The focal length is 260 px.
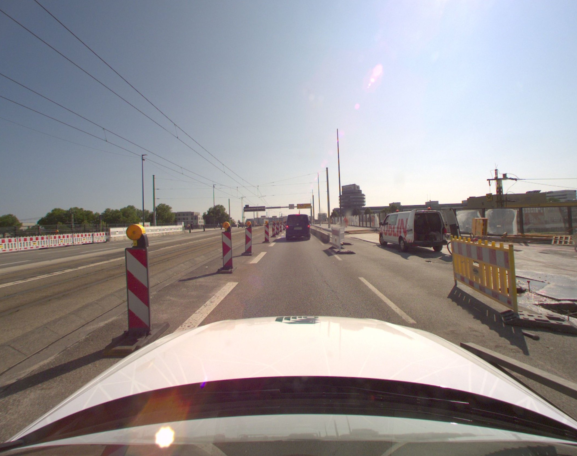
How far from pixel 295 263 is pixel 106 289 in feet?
17.8

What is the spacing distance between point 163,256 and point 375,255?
8.66 metres

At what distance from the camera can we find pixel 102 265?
9.05 m

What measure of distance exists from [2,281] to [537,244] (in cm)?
2197

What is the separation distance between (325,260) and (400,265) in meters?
2.56

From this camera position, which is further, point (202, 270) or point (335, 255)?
point (335, 255)

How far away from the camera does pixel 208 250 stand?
489 inches

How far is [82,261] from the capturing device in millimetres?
10777

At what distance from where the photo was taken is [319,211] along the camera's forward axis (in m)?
60.4

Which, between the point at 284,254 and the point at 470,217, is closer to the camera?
the point at 284,254

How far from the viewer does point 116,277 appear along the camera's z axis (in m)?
6.93

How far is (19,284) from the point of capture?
6.47 metres

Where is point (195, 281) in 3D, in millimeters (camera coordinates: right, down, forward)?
(-2351, 1334, 6862)

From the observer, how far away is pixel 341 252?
37.9 ft

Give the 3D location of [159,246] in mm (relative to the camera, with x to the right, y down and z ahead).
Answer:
(-7765, 1114, 16143)

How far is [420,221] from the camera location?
45.2 ft

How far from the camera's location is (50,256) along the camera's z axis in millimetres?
15064

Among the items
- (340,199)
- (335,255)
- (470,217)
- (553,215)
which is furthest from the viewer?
(340,199)

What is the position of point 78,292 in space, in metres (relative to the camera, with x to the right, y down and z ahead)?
(-4.28, 1.29, 5.54)

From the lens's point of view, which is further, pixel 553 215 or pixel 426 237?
pixel 553 215

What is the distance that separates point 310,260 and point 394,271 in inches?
124

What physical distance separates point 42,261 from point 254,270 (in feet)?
37.5

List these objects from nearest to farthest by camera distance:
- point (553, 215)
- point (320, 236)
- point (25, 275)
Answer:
point (25, 275) → point (553, 215) → point (320, 236)
